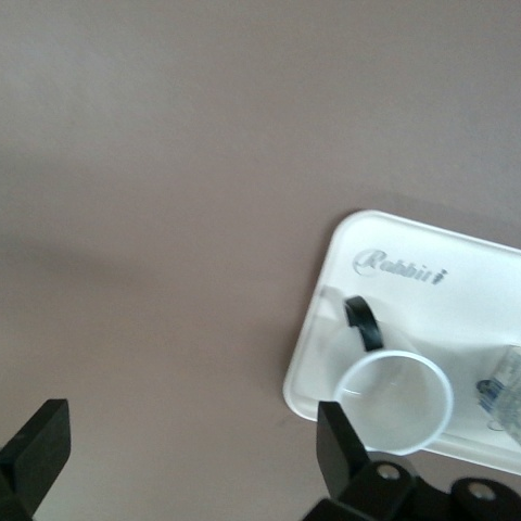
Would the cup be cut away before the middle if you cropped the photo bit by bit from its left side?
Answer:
no
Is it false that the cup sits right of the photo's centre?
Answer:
no
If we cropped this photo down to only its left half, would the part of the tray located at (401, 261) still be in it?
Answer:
no
